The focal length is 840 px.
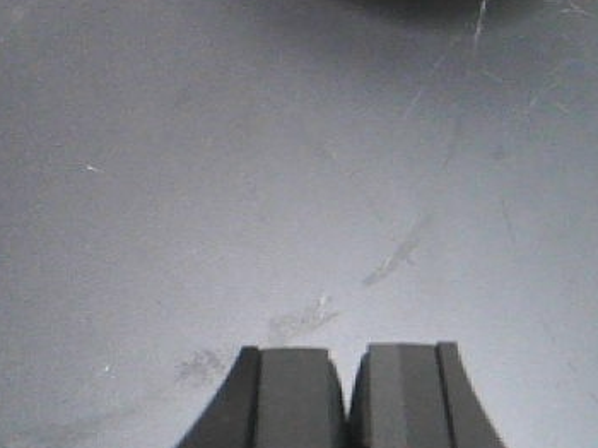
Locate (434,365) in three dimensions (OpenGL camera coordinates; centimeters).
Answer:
(1.7, -1.8, -10.6)

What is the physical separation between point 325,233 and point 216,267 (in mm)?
43

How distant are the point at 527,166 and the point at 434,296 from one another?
0.075 m

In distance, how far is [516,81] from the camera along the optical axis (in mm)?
359

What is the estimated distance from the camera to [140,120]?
0.959ft

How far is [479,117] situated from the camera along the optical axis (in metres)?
0.346

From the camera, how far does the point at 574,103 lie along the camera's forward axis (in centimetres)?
36.6

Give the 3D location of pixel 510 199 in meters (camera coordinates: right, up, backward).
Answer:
(0.086, 0.010, -0.339)

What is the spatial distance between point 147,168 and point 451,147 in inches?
4.84

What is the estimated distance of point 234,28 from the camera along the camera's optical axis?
31.7 cm

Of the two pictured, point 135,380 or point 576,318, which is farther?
point 576,318

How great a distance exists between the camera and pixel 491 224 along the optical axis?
1.091 ft

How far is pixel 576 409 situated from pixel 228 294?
5.60 inches

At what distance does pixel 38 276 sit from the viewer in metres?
0.265

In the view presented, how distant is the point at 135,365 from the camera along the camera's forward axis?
0.268 m

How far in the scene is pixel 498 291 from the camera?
32.5 cm

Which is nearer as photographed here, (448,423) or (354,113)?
(448,423)

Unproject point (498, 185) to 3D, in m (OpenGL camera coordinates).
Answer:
(0.081, 0.016, -0.339)

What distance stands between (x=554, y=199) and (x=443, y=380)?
261mm

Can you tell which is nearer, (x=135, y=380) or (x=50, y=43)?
(x=135, y=380)

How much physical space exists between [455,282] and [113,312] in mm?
127

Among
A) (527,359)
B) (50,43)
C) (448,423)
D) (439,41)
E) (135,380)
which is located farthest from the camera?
(439,41)

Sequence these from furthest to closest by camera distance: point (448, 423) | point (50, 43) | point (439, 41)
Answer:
point (439, 41) → point (50, 43) → point (448, 423)
